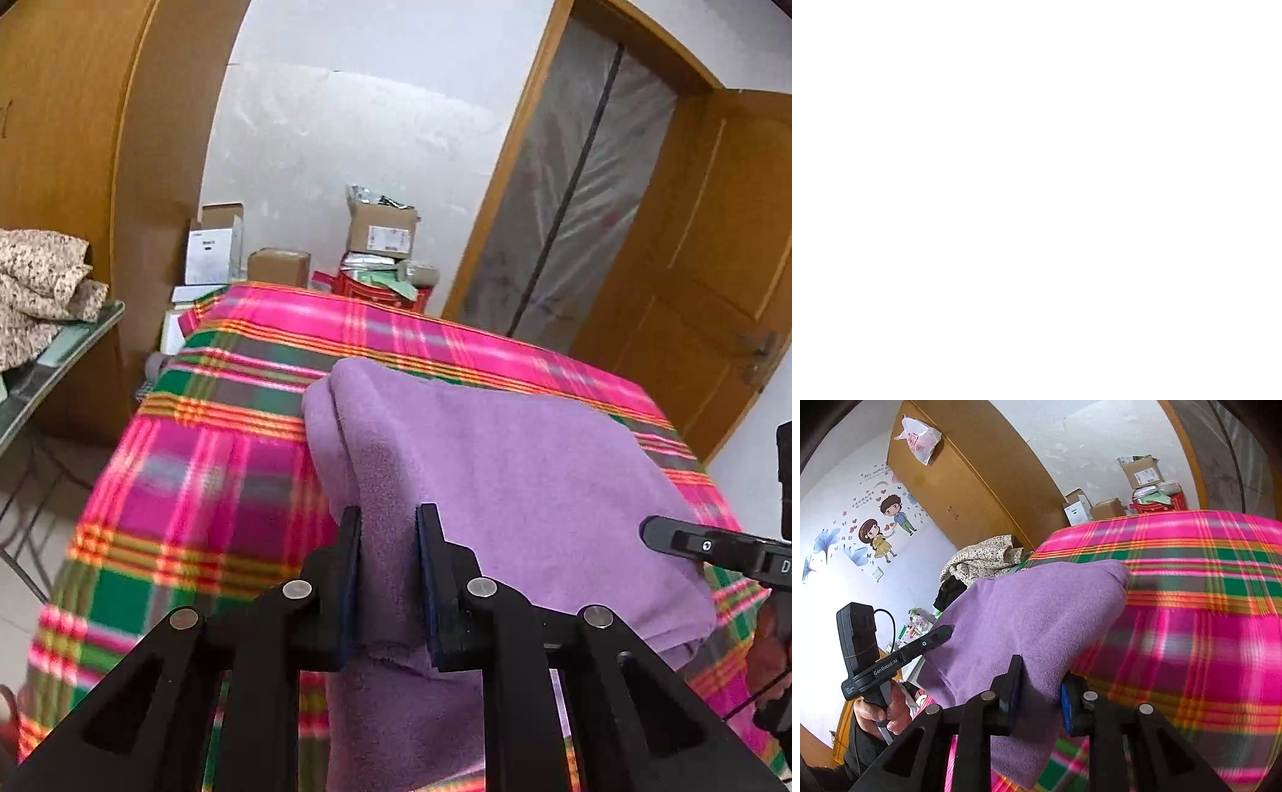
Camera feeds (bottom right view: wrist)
distance camera the point at [1178, 523]
(Unit: cm)

26.7 centimeters

How much further away from here is the point at [972, 469] than the point at [1094, 621], in cm?

60.5 centimeters

the depth at the wooden wardrobe located at [981, 475], in cm?

74.4 centimeters

Compare the depth of the point at [934, 548] and the point at [1131, 487]; which is closer to the camera?

the point at [1131, 487]

Is the point at [1120, 616] at less than 10 centimeters from the camera? True or false?

false

How far from the camera would you say the point at [1140, 579] is, in cm?

24.2 centimeters

Kindly provide the distance between the wooden wardrobe located at [981, 475] and the point at [1178, 523]. (Unit: cm)

93.0 centimeters

